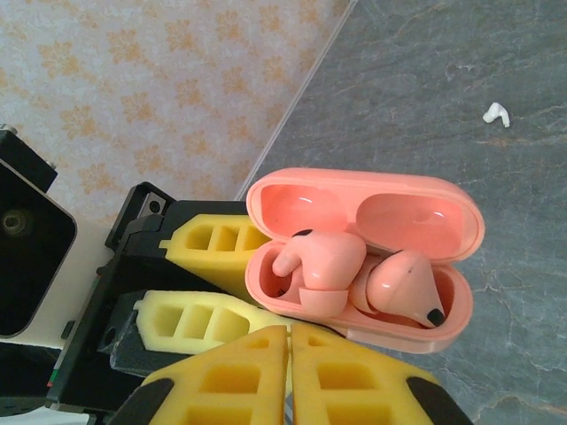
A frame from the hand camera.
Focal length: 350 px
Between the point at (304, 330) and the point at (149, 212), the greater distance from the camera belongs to the point at (149, 212).
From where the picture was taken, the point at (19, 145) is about 4 in away.
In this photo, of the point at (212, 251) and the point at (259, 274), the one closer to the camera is the point at (259, 274).
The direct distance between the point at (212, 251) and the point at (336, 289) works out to 2 in.
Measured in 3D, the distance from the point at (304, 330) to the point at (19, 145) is 4 in.
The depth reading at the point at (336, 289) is 3 in.
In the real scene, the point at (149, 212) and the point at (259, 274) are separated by 3 in, point to point.
